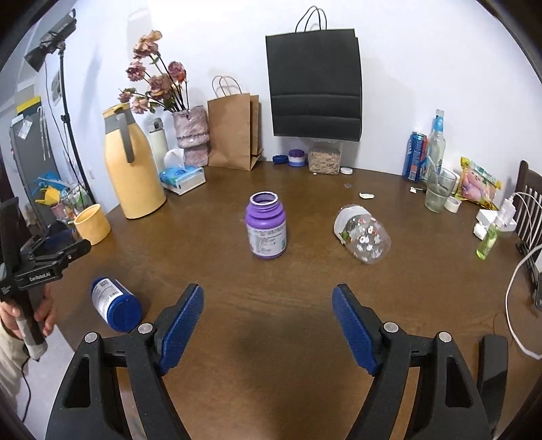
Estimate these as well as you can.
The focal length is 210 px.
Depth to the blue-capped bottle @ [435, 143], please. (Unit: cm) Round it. approx. 46 centimeters
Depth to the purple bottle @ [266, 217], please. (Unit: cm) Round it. approx. 30 centimeters
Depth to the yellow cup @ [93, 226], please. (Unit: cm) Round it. approx. 40 centimeters
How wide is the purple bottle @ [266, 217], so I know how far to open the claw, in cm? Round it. approx. 6 centimeters
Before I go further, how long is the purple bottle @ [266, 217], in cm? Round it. approx. 11 centimeters
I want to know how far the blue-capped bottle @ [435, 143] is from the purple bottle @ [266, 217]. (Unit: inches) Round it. approx. 24 inches
